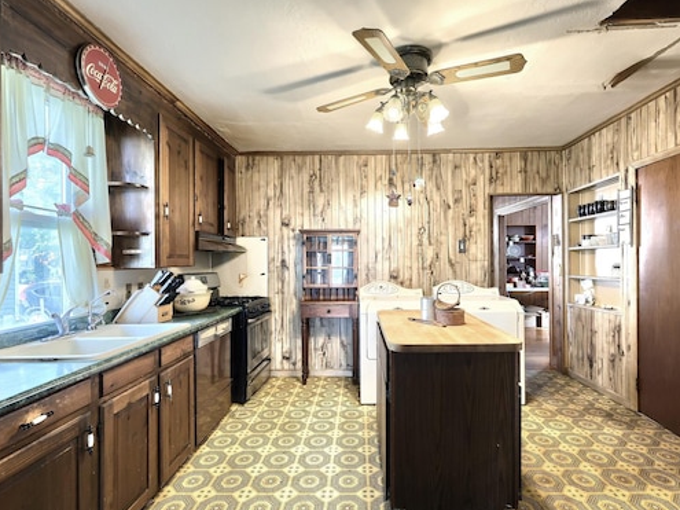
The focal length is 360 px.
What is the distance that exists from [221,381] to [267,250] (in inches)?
65.2

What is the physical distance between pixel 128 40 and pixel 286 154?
220cm

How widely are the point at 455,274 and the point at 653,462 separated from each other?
234cm

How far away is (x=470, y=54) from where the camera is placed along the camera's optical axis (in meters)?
2.21

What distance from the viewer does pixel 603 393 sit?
331 centimetres

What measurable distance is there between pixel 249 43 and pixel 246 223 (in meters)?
2.40

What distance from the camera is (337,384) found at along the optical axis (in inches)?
155

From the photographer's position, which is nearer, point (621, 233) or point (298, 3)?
point (298, 3)

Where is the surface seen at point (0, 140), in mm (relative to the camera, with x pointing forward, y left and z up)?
(1513, 1314, 441)

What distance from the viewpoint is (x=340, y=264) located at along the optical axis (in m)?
4.26

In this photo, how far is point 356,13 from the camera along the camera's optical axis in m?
1.87

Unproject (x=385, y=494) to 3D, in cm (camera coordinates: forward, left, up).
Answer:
(201, -26, -135)

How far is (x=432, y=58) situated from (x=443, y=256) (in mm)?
2377

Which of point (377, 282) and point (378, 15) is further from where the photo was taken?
point (377, 282)

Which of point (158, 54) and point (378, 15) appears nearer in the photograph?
point (378, 15)

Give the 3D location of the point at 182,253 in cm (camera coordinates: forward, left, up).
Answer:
(308, 129, 1)

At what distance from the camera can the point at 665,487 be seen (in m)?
1.97

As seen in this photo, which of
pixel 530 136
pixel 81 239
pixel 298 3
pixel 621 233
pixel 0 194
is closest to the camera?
pixel 0 194

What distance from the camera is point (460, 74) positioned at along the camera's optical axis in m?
2.19

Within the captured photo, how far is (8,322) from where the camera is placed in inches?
77.2

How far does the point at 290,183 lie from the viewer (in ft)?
14.1

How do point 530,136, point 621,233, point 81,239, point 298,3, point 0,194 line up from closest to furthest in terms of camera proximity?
point 0,194
point 298,3
point 81,239
point 621,233
point 530,136

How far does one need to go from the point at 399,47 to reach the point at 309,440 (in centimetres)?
270
